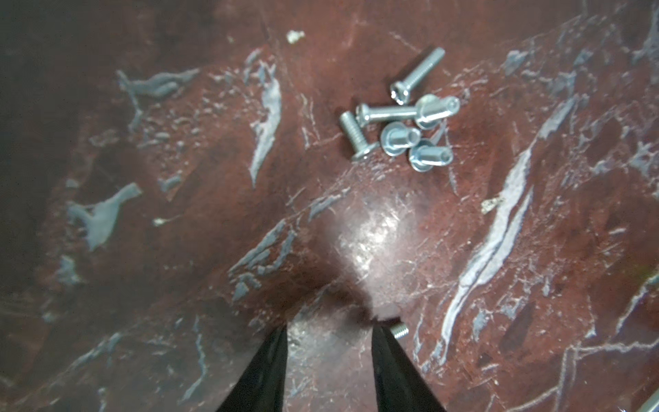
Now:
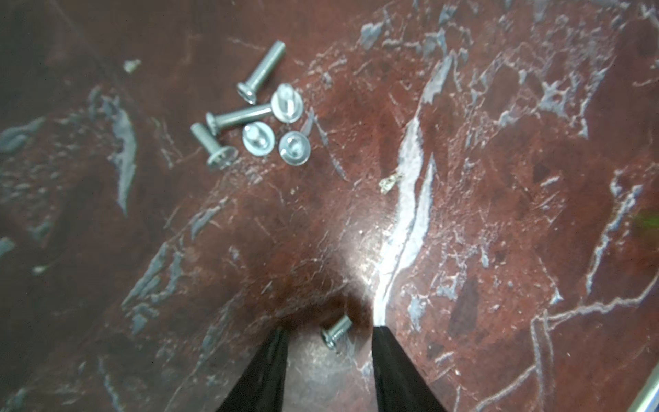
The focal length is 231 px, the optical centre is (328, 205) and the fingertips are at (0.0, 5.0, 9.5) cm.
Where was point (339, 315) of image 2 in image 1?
[416, 315]
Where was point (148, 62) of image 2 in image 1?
[311, 37]
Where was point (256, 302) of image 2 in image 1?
[349, 291]
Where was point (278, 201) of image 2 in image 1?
[393, 201]
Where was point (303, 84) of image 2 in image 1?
[444, 95]
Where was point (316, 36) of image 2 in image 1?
[468, 51]
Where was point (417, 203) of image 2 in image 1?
[508, 228]
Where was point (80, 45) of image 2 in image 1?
[251, 4]
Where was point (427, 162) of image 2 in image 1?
[527, 192]
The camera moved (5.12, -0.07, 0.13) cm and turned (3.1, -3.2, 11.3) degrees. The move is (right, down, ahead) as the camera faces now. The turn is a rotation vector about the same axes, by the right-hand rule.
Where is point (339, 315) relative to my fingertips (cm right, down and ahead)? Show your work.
Match in image 1: (416, 315)
Lens distortion: small
Corrected for the turn = (416, 315) rotated by (-3.1, 3.2, -11.3) degrees = (456, 312)
Shift in x = 456 - 339 = 117 px
Pixels from centre = 456 - 328 = 128 px
Depth = (focal length · move right - pixels from centre · move ahead) / shift = (231 · 5.12 - 128 · 0.13) / 117 = (1182.72 - 16.64) / 117 = 1166.08 / 117 = 10.0 cm
Right of the camera ≈ 0.5 cm
Down from the camera ≈ 4.4 cm
From the fingertips = (right, down, depth) - fingertips = (0.5, 4.4, 10.0) - (0.0, 5.0, 9.5) = (0.5, -0.6, 0.5) cm
Would closing now pinch that exact spot? maybe
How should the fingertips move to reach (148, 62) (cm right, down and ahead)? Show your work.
Match in image 1: (311, 37)
Lens distortion: small
Corrected for the turn = (311, 37) rotated by (-3.1, 3.2, -11.3) degrees = (294, 61)
Shift in x = 294 - 148 = 146 px
Pixels from centre = 294 - 328 = -34 px
Depth = (focal length · move right - pixels from centre · move ahead) / shift = (231 · 5.12 - (-34) · 0.13) / 146 = (1182.72 - (-4.42)) / 146 = 1187.14 / 146 = 8.1 cm
Right of the camera ≈ -6.3 cm
Down from the camera ≈ -4.7 cm
From the fingertips = (right, down, depth) - fingertips = (-6.3, -4.7, 8.1) - (0.0, 5.0, 9.5) = (-6.3, -9.7, -1.4) cm
Would closing now pinch that exact spot? no
